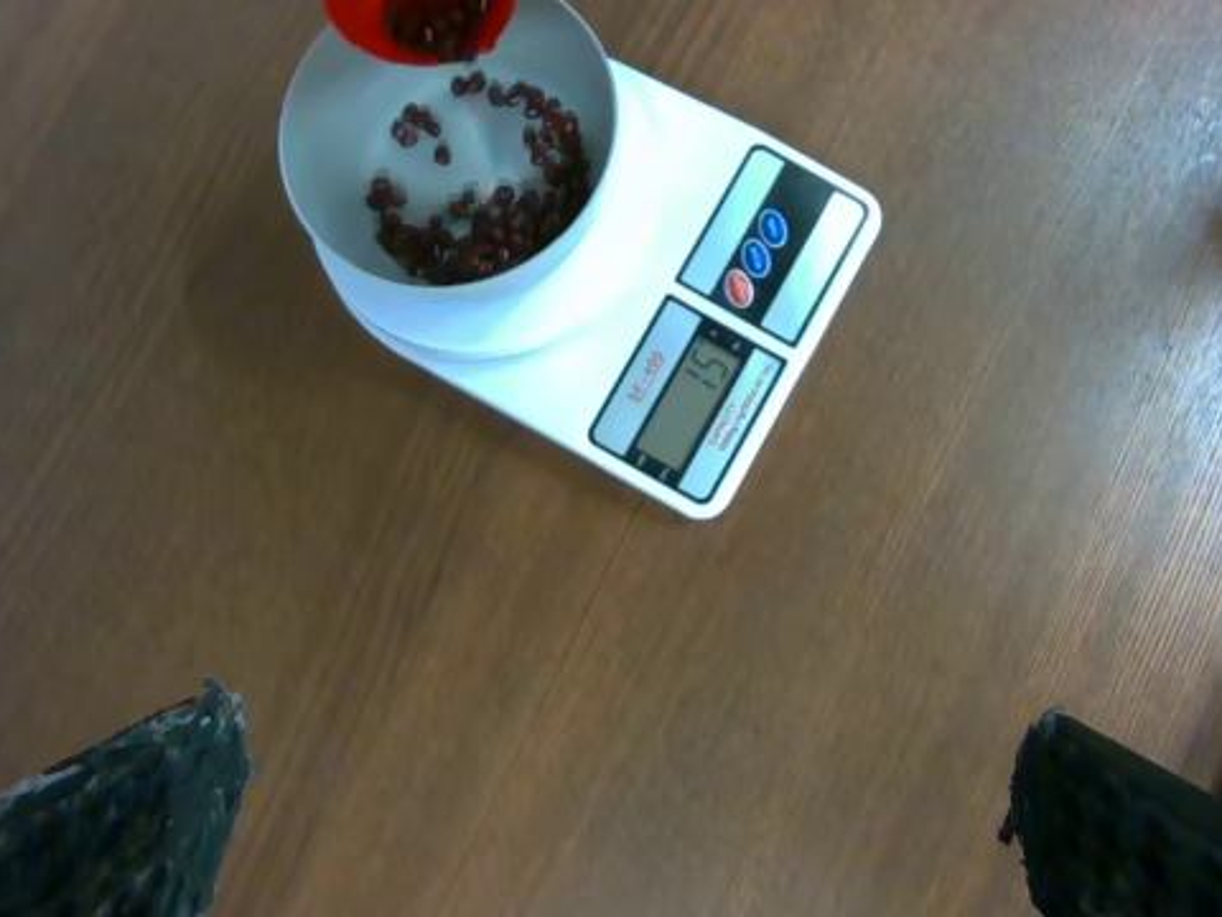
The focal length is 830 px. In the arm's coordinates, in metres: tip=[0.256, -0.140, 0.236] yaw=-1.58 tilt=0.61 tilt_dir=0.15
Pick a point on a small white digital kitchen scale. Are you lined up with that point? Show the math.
Small white digital kitchen scale: at (724, 337)
Going straight down, the gripper lands at: (706, 633)
Offset right in the picture ≈ 0.008 m
Offset up in the picture ≈ 0.119 m
Picture right, in the arm's axes = (cos(yaw), sin(yaw)) = (cos(-1.58), sin(-1.58)) = (-0.009, -1.000)
Picture up, in the arm's axes = (-sin(yaw), cos(yaw)) = (1.000, -0.009)
Move = offset right × picture right + offset up × picture up = 0.008 × (-0.009, -1.000) + 0.119 × (1.000, -0.009) = (0.119, -0.009) m
New position = tip + move = (0.256, -0.140) + (0.119, -0.009) = (0.375, -0.149) m
Length of the move = √(0.119² + (-0.009)²) = 0.119 m
Lined up (within 0.02 m)? 0.119 ≥ 0.02, so no
